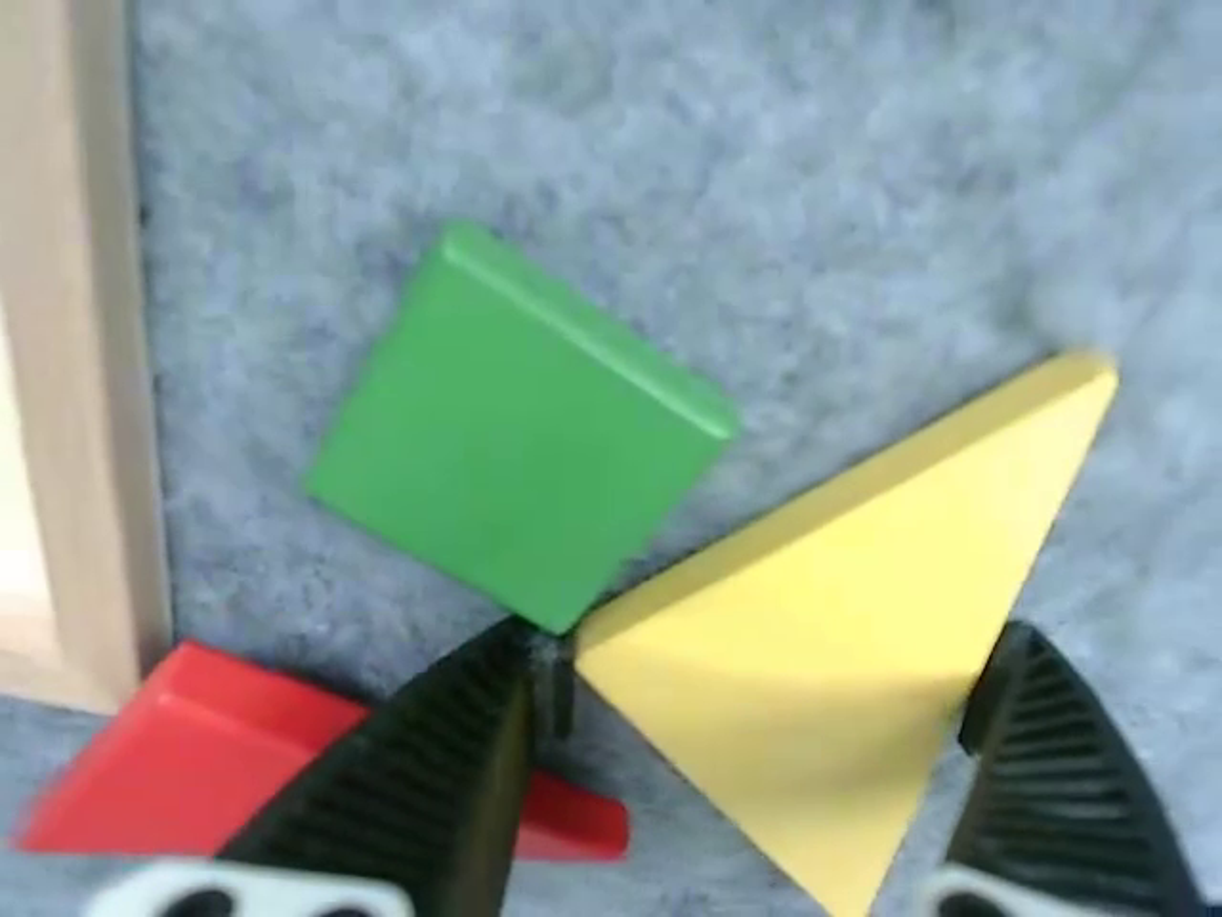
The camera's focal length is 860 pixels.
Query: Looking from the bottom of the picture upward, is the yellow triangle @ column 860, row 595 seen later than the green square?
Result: No
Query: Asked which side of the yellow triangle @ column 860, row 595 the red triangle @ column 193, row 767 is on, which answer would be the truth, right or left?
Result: Left
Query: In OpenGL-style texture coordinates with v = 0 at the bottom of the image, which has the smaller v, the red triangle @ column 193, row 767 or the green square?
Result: The red triangle
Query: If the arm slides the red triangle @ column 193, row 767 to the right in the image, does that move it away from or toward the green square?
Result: Toward
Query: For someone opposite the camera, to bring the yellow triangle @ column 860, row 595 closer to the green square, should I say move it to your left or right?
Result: Right
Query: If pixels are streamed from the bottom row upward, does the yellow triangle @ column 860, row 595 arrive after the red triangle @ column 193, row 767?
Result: Yes
